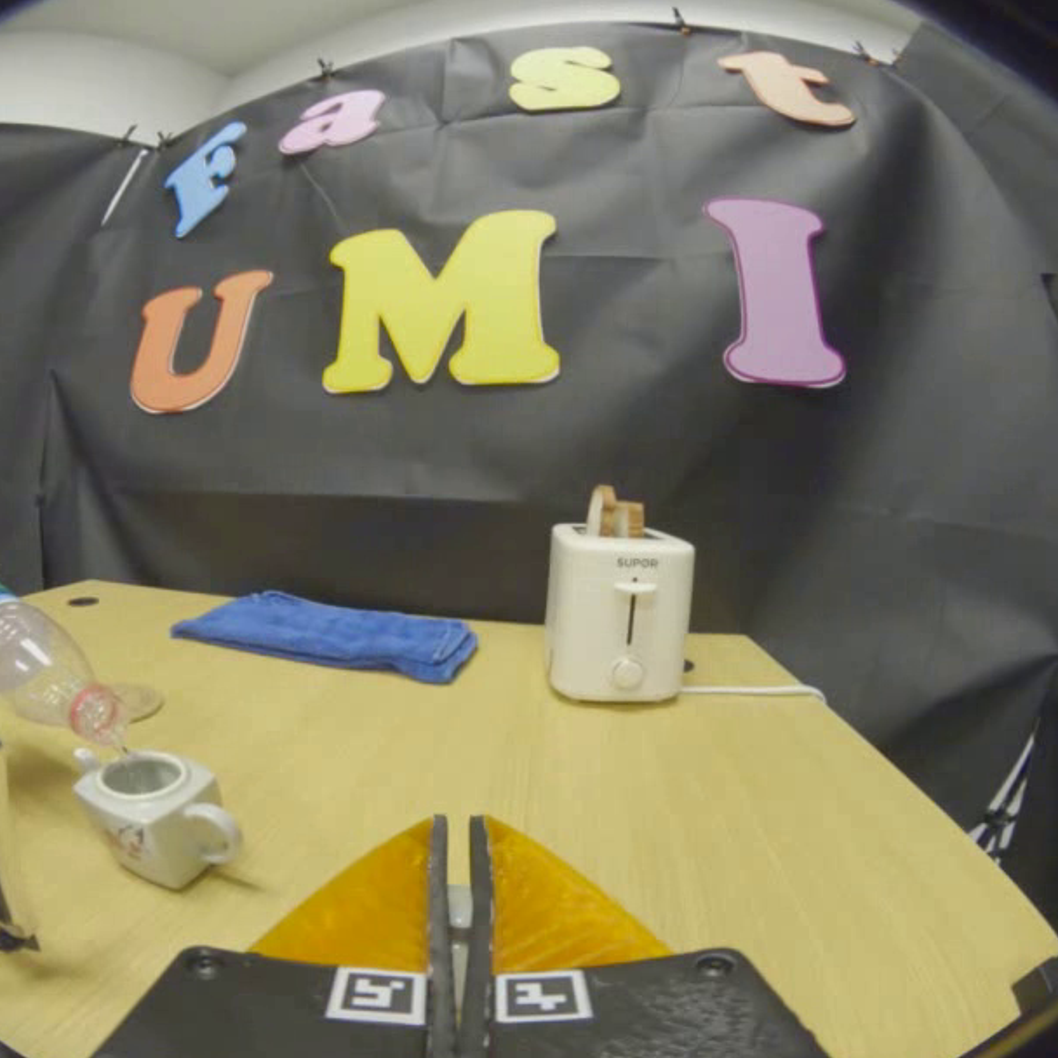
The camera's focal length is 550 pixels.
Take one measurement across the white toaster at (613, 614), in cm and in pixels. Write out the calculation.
Physical span ≈ 12.7 cm
Opposite edges: (547, 609), (688, 620)
Span in pixels = √((688 − 547)² + (620 − 609)²) = 141 px
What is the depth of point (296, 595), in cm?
80.7
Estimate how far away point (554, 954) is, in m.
0.08
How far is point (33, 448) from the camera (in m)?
0.89
